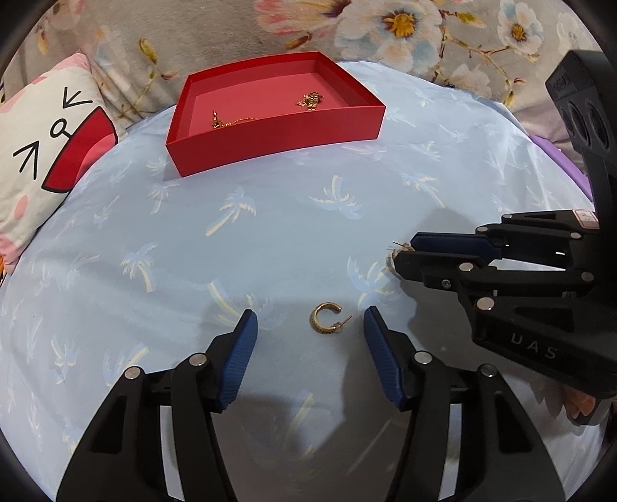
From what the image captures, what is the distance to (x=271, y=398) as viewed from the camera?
0.099m

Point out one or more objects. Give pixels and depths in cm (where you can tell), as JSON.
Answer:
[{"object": "gold bracelet", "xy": [310, 100]}, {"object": "gold chain", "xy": [219, 123]}, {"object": "floral blanket", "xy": [405, 23]}, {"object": "light blue palm-print cloth", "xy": [269, 231], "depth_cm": 16.9}, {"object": "red open box", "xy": [278, 142], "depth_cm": 23.4}]

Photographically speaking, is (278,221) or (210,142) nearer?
(278,221)

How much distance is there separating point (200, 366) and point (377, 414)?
8.4 cm

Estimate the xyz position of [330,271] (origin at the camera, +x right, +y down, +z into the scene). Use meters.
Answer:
(0.013, 0.013, 0.146)

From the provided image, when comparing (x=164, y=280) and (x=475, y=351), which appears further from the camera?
(x=164, y=280)

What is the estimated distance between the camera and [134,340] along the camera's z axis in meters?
0.114

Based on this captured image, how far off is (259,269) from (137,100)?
51.5 centimetres

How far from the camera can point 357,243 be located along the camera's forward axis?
16.0 cm

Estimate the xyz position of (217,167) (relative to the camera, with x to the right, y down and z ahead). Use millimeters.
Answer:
(-99, -90, 232)

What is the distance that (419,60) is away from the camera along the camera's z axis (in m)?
0.331

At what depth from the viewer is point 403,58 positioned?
33.2cm

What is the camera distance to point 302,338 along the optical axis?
120 mm

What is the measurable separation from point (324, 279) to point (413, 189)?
126 millimetres

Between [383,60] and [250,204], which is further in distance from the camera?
[383,60]

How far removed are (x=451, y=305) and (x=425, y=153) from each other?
0.194 m

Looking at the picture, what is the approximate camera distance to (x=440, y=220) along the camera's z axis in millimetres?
174

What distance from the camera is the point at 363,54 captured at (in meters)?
0.336
